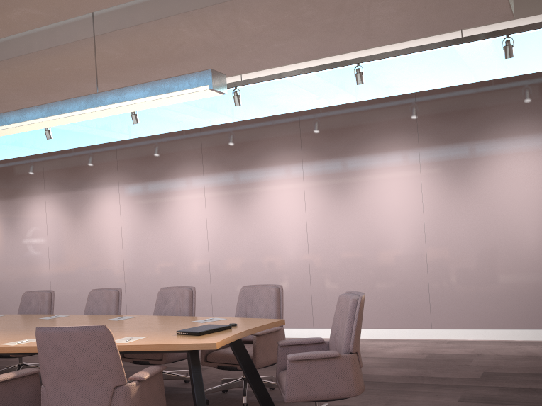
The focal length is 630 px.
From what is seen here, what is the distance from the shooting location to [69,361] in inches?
136

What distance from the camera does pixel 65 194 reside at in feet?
33.7

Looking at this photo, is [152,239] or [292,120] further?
[152,239]

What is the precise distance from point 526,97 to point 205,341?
5164mm

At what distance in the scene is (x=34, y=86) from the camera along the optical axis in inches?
257

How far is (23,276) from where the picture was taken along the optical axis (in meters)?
10.7

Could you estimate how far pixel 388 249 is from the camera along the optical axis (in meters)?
7.90

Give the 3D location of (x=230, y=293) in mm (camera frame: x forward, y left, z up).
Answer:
(8888, 580, -1291)

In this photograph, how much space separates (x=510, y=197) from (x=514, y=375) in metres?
2.45

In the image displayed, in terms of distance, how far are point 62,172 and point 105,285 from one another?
2028 millimetres

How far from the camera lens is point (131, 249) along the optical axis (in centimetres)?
966

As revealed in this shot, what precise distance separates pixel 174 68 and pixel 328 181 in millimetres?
2857

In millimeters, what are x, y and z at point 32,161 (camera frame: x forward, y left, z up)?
(10598, 4008, 703)

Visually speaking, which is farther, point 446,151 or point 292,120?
point 292,120

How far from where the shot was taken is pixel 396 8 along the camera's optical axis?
501 centimetres

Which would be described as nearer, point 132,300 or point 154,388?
point 154,388

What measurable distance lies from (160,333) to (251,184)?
459 cm

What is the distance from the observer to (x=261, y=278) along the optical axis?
8.68 m

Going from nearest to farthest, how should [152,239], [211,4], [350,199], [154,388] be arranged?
[154,388]
[211,4]
[350,199]
[152,239]

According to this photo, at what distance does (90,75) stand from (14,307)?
19.7 feet

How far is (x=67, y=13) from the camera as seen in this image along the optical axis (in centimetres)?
463

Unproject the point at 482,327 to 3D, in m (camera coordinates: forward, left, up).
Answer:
(7.39, -2.49, -1.47)

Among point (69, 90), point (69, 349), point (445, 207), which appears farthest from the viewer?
point (445, 207)
